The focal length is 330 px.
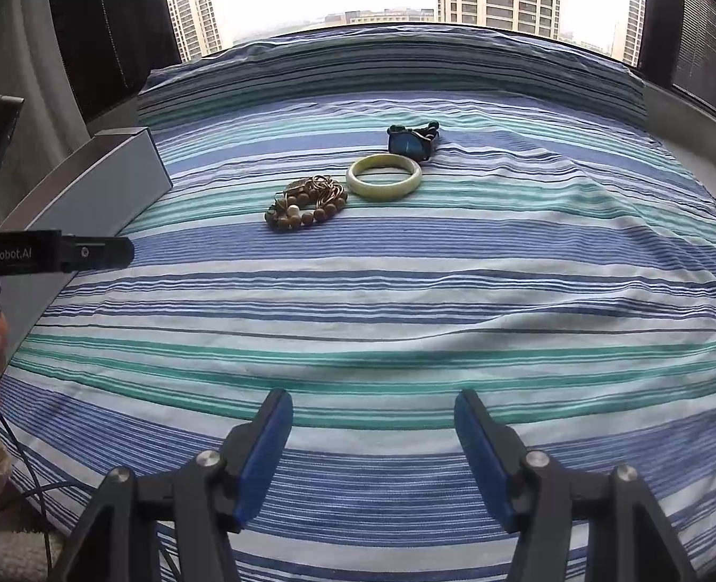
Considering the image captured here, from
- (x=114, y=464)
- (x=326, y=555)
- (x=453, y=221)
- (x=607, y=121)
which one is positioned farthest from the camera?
(x=607, y=121)

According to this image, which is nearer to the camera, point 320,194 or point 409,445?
point 409,445

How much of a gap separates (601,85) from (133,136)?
847 mm

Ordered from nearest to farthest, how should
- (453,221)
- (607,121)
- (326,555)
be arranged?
(326,555) < (453,221) < (607,121)

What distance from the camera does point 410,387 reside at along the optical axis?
184 millimetres

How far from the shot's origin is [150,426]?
0.179 meters

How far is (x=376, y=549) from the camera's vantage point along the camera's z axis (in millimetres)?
126

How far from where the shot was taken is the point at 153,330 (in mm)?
232

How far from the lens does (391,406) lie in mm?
177

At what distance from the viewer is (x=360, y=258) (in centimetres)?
25.6

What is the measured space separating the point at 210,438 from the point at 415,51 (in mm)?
672

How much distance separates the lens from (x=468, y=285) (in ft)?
0.736

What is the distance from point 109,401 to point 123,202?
0.269m

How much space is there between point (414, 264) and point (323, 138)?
0.270 m

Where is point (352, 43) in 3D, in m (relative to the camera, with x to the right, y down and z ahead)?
(-0.016, -0.481, 0.502)

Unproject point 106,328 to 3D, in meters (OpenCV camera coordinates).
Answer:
(-0.240, 0.032, 0.241)

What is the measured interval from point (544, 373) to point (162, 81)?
3.035 ft

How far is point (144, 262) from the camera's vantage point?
29.1 centimetres

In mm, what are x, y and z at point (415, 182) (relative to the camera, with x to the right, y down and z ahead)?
(55, -107, 304)

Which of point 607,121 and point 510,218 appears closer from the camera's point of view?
point 510,218

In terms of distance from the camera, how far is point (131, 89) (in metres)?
0.660

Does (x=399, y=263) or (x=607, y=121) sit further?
(x=607, y=121)

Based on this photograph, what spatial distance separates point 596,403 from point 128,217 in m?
0.523
